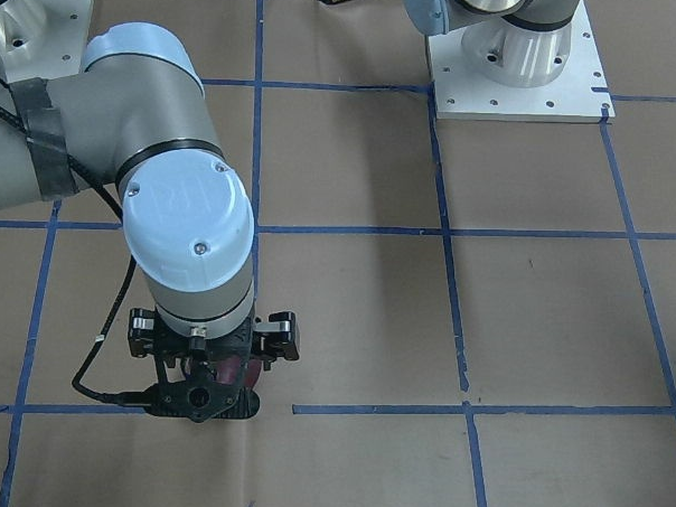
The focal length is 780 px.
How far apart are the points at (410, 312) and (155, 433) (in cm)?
32.2
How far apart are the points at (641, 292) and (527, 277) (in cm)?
13.9
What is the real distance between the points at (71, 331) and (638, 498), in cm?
65.0
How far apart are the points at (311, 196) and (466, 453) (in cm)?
37.6
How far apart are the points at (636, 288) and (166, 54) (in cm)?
66.8
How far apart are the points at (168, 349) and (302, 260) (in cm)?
38.5
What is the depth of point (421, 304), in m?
0.935
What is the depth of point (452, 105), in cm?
108.1
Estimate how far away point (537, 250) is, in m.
0.977
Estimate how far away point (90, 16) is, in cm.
112.6
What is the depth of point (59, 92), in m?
0.502
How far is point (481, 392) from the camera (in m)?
0.873
